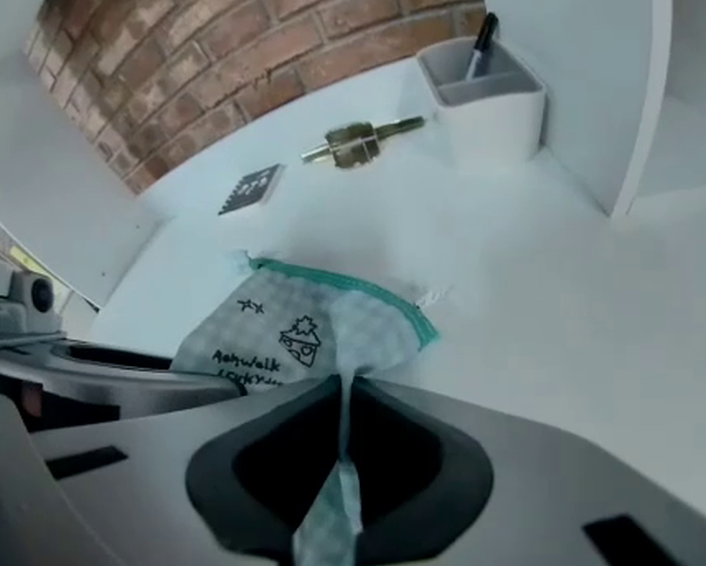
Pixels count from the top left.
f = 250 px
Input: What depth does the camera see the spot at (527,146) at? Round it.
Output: 17 cm
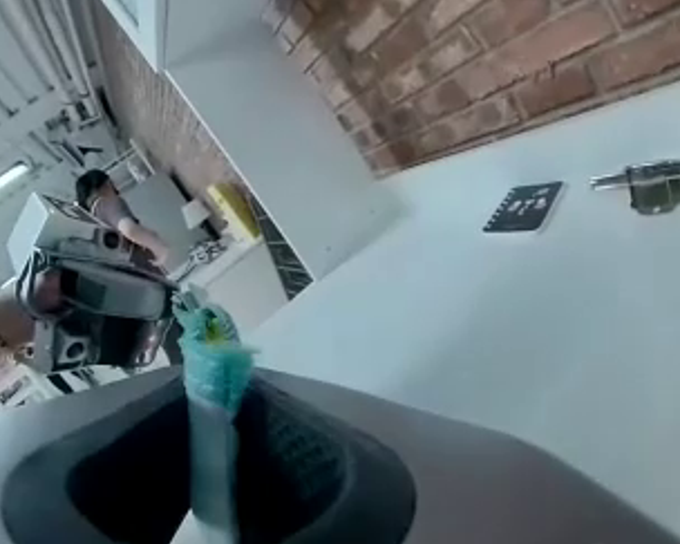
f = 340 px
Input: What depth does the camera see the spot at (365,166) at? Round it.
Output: 70 cm
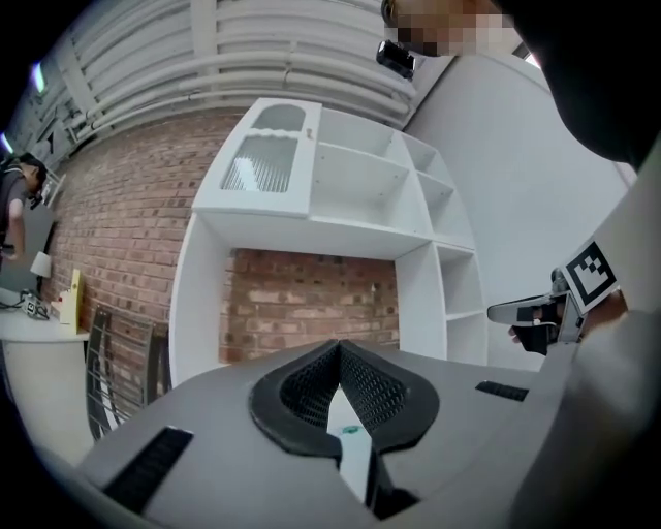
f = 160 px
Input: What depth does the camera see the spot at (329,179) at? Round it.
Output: 63 cm
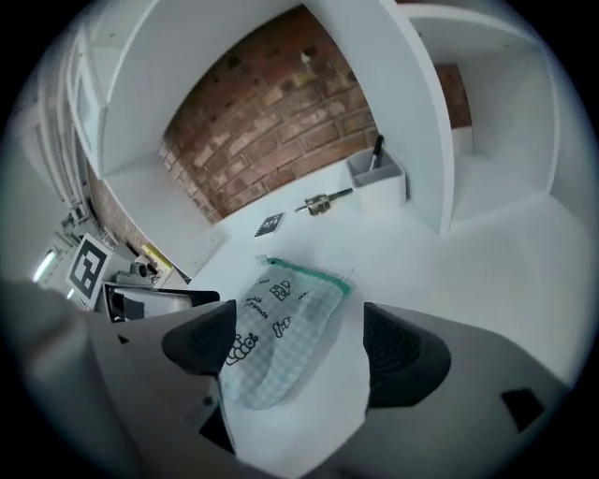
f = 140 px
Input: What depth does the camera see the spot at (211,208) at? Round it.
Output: 60 cm
